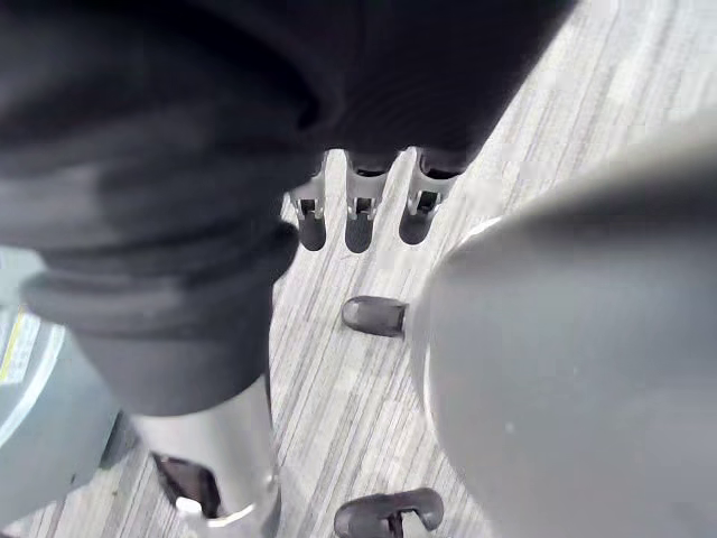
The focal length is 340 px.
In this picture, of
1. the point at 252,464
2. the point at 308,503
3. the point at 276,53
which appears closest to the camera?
the point at 276,53

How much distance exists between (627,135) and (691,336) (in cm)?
67.9

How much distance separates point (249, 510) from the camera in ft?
0.269

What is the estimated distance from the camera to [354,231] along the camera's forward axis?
0.638 feet

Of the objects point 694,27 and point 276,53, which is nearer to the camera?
point 276,53

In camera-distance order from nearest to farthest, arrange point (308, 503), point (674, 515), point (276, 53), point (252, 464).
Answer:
point (276, 53) → point (252, 464) → point (674, 515) → point (308, 503)

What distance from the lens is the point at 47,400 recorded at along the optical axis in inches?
16.77

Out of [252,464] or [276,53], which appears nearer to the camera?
[276,53]

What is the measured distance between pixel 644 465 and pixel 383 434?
49.2 centimetres

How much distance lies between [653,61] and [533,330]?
0.791 metres

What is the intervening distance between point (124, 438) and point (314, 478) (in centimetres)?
34.6

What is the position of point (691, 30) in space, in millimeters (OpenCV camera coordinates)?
(649, -483, 612)

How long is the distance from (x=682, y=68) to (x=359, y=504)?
983 mm

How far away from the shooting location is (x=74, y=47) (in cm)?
3.7

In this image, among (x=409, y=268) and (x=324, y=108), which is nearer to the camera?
(x=324, y=108)

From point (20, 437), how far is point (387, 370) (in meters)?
0.508

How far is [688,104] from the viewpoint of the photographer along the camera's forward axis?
1.986ft

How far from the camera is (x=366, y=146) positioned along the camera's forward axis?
8.1cm

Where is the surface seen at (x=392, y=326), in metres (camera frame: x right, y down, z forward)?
(0.073, 0.072, 0.578)

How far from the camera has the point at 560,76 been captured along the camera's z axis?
0.623m

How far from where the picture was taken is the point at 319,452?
60.0cm

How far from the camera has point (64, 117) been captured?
0.040 meters

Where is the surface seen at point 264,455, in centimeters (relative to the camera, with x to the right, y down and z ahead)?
(-2.0, 4.0, 8.0)
